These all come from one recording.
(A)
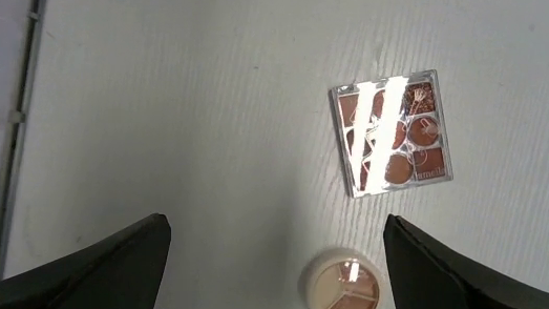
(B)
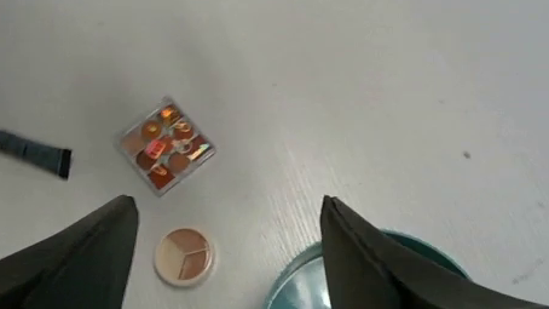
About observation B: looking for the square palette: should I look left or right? left
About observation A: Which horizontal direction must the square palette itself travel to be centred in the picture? left
